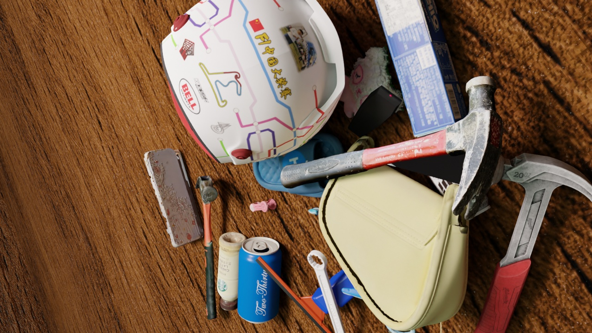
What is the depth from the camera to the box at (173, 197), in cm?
95.8
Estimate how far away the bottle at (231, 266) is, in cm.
87.3
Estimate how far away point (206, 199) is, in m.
0.880
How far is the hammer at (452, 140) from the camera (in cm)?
52.7
